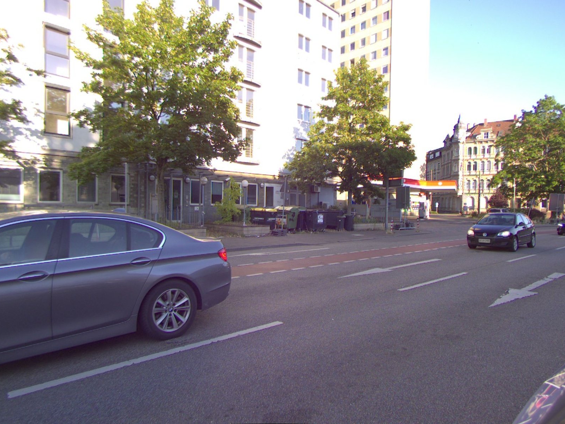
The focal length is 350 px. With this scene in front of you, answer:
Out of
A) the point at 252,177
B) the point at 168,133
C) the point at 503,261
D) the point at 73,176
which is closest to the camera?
the point at 503,261

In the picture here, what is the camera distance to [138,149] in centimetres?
1518

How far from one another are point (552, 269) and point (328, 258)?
5.70 m

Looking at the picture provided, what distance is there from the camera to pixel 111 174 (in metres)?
18.8

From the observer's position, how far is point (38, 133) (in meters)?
16.3

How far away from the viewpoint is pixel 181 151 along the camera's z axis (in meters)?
14.3

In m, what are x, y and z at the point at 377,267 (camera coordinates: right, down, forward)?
(2.42, 1.36, 9.03)

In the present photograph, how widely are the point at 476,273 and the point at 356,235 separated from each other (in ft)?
38.3

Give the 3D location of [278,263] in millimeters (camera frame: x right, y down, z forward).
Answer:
(-101, 1372, 9714)

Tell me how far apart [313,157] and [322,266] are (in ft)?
45.4

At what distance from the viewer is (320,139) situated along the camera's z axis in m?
25.3

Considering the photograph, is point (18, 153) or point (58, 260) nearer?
point (58, 260)

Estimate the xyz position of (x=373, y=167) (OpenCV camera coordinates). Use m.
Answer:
(5.78, -2.72, 22.35)

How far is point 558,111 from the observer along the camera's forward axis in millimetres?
49023

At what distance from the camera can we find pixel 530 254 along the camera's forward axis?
11.9 m

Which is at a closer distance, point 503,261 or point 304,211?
point 503,261

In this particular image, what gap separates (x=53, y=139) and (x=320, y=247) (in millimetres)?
13726

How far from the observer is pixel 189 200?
88.8ft

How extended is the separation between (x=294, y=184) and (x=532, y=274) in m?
16.8

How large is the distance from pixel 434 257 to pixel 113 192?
65.2ft

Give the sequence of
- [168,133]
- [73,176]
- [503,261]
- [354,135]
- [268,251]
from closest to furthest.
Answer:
[503,261] → [268,251] → [168,133] → [73,176] → [354,135]

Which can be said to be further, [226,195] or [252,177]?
[252,177]

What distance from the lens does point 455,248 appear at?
13786 millimetres
